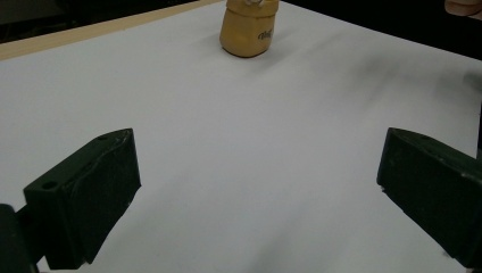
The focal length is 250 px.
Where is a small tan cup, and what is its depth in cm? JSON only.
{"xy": [248, 23], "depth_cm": 33.8}
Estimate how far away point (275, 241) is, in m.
0.17
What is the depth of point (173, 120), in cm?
25.1
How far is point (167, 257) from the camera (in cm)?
15.6
